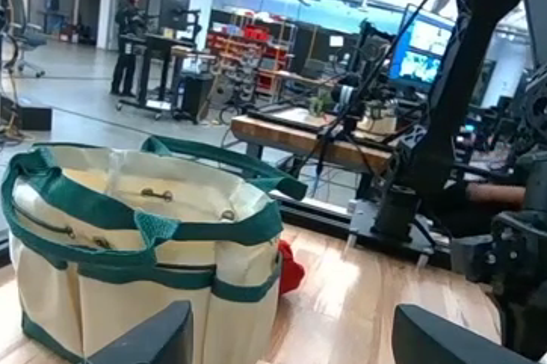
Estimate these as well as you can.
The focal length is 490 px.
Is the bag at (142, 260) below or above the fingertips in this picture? Above
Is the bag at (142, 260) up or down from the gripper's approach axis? Down
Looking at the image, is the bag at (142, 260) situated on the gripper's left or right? Left
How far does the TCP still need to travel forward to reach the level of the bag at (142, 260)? About 16.4 cm
